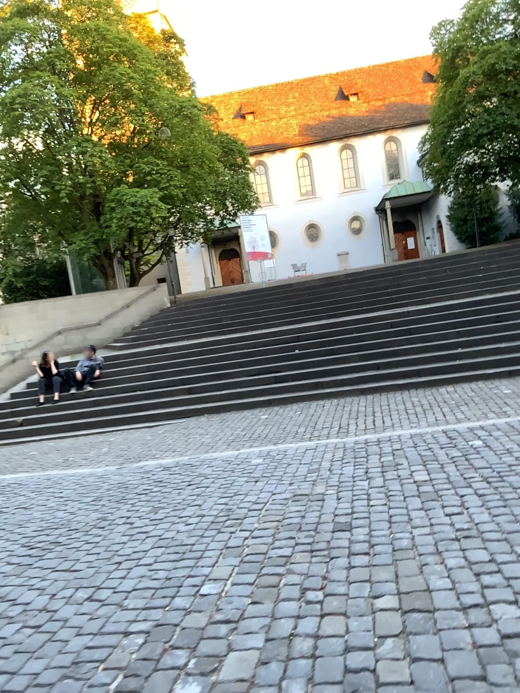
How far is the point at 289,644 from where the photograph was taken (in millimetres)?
2494

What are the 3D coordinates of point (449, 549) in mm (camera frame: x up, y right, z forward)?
(-1158, 1049, 3184)

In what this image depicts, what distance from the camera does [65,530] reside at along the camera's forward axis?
185 inches

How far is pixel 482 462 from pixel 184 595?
278cm

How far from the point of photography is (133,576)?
349 cm

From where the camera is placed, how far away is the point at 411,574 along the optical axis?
2.96m

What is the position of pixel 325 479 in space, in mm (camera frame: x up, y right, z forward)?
(-1209, 571, 4996)

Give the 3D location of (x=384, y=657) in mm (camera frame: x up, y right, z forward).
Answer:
(-1257, 496, 2283)

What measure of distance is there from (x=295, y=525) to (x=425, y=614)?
4.89 ft

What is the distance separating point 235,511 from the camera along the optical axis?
14.7 feet

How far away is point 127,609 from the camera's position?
307 centimetres

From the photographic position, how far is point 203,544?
386 centimetres

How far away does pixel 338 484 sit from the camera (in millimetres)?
4773

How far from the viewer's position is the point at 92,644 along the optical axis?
9.09ft
